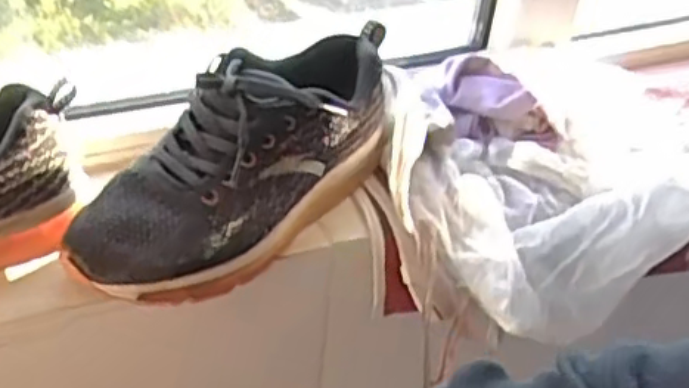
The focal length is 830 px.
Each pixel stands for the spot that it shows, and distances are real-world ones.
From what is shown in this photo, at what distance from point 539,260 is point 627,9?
1.092ft

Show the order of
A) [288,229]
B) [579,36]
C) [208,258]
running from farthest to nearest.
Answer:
[579,36], [288,229], [208,258]

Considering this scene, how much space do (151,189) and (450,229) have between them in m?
0.200

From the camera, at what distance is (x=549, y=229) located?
55.6cm

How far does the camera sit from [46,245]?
1.589 ft

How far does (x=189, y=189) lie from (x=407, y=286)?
0.168 meters

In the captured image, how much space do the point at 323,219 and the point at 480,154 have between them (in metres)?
0.119

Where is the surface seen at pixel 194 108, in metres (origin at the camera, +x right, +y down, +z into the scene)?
(-0.091, -0.051, 0.489)

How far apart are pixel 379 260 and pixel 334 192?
0.180 feet

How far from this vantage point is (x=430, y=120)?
0.587 metres

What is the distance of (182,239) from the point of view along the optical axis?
0.457m

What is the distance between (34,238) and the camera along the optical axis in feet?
1.565

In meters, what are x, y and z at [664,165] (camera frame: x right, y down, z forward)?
(0.203, -0.018, 0.562)

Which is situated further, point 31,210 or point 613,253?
point 613,253

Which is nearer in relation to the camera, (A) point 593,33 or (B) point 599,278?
(B) point 599,278

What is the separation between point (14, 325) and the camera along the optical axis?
461 mm

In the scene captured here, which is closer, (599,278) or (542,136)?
(599,278)

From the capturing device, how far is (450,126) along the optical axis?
0.597 metres

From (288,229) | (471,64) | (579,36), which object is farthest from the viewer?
(579,36)

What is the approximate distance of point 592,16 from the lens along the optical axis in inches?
28.94

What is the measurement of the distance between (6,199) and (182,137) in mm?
109

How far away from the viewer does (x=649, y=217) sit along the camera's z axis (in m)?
0.547

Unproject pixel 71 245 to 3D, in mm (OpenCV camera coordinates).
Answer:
(-153, 29, 449)
